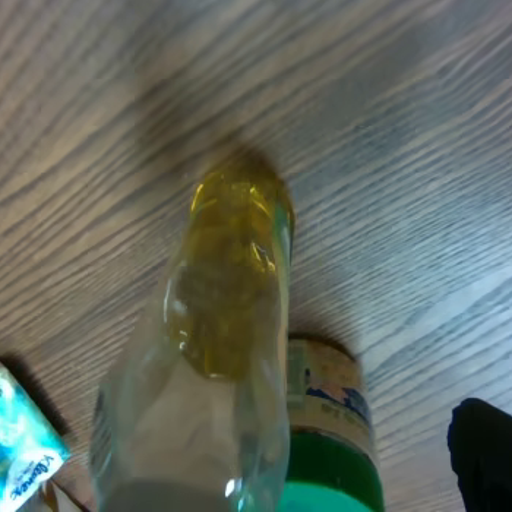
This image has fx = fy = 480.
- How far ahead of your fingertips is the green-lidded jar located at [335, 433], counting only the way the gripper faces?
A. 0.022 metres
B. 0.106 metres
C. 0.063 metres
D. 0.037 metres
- C.
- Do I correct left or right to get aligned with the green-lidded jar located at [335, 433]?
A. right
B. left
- A.
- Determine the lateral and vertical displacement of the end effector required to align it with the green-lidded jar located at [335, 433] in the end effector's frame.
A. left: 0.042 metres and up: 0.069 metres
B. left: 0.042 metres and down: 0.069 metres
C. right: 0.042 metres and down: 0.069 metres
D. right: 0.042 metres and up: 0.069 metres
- C.
